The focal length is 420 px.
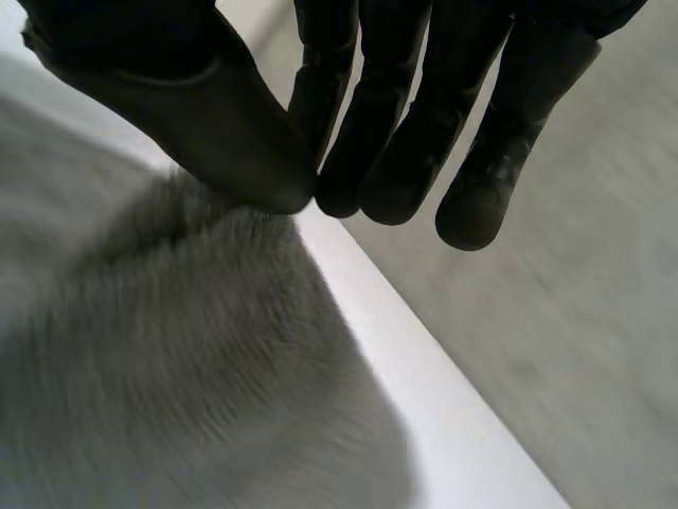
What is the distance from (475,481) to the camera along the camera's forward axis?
0.418 m

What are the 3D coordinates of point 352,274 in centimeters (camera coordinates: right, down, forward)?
(2.4, 3.2, 58.9)

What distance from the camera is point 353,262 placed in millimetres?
623

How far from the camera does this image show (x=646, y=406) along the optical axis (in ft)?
1.609

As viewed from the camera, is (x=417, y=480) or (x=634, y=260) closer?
(x=417, y=480)

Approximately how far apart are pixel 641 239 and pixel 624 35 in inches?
10.36

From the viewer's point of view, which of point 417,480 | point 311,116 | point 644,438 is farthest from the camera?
point 644,438

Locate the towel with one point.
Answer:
(160, 371)

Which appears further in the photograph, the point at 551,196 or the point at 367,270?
the point at 367,270

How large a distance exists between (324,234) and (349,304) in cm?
15.1

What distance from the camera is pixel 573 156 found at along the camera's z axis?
0.550m

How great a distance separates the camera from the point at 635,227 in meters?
0.510

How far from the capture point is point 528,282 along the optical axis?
22.28 inches

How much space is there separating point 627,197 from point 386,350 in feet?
1.170

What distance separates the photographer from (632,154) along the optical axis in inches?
20.35

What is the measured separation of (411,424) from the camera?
1.363ft

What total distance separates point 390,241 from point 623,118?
0.350 m

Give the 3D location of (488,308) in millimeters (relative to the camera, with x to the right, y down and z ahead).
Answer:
(217, 80, 589)
